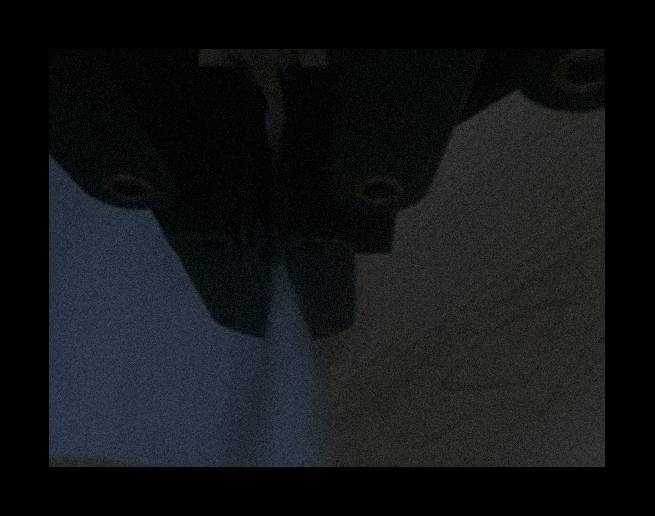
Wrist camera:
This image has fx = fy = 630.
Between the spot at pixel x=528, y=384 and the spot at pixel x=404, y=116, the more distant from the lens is the spot at pixel x=528, y=384.
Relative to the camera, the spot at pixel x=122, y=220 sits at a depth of 11.1 cm.
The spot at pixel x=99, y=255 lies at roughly 12.0 cm from the camera.
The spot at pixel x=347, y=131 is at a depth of 6.6 cm.
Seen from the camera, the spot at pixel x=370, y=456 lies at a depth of 14.5 cm.
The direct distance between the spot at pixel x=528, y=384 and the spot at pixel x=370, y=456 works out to 4.0 cm.
